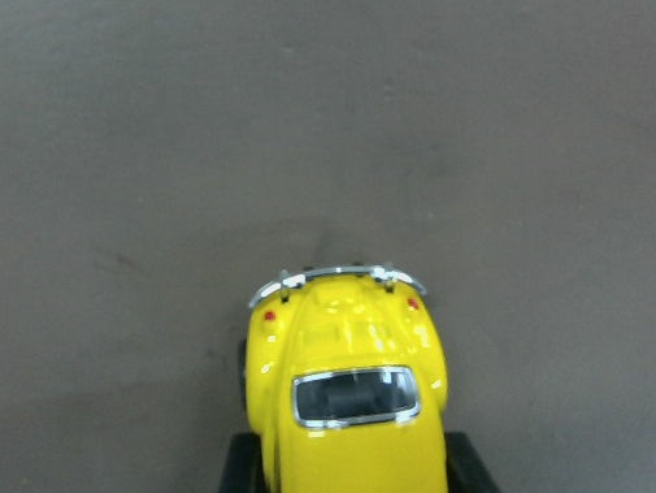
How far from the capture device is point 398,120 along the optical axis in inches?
5.90

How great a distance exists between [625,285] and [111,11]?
14.7 cm

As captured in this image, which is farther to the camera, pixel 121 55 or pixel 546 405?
pixel 546 405

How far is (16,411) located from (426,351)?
0.336 feet

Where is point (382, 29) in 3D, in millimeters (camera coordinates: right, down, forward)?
(13, -52, 146)

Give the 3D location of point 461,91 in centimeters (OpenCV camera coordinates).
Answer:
(3.3, -3.8, 15.1)

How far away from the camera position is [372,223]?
15.3cm

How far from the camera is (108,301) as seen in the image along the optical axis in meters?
0.15

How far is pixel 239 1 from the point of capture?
0.461 ft

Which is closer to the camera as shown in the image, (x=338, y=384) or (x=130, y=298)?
(x=338, y=384)

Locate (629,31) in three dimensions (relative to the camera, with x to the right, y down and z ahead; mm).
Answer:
(76, -54, 155)

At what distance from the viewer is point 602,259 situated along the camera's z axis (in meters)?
0.16

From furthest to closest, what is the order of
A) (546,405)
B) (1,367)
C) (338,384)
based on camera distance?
(546,405), (1,367), (338,384)

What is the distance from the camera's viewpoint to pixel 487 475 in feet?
0.44

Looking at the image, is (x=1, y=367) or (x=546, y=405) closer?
(x=1, y=367)

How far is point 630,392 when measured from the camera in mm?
170

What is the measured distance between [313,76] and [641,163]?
0.09m

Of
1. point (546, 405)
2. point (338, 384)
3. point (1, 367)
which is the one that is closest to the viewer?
point (338, 384)

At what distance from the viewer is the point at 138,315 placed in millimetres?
148

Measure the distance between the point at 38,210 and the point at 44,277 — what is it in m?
0.02

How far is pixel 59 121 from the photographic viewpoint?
139 millimetres

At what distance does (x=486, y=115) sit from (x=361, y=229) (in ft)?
0.14

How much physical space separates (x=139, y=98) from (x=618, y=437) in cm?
15.7
